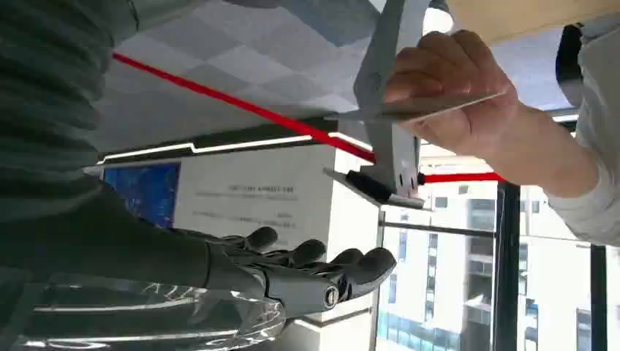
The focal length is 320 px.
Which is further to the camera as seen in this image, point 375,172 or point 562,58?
point 375,172

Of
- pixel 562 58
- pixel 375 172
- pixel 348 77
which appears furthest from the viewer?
pixel 348 77

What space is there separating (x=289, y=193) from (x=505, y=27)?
318.3cm

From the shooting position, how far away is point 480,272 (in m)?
3.17

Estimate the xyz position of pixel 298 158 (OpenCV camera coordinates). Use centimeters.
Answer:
(-13.5, -22.4, 362.4)

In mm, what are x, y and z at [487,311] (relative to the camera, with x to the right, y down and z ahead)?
(1740, 1320, 3086)

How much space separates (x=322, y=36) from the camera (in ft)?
6.47

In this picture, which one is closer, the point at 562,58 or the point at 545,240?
the point at 562,58

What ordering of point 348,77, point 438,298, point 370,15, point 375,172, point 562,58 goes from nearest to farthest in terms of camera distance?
point 562,58, point 375,172, point 370,15, point 348,77, point 438,298

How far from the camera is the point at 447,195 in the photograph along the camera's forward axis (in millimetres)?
3494

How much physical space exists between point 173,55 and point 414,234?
9.865 feet

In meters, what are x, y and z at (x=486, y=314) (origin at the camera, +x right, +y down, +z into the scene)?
(1.732, 1.348, 3.084)

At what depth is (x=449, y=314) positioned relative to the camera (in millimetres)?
3288

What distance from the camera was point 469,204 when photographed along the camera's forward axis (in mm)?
3341

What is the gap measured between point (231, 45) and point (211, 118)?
200.4 centimetres

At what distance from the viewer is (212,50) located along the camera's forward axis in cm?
228.3

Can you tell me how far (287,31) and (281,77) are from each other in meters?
0.69

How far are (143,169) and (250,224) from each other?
2.80m

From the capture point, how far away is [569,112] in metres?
2.59

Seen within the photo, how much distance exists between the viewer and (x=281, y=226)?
3.60 meters

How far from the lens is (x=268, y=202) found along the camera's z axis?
12.407 ft

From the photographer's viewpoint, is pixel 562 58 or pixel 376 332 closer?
pixel 562 58

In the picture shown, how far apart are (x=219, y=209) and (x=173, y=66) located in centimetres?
207.4
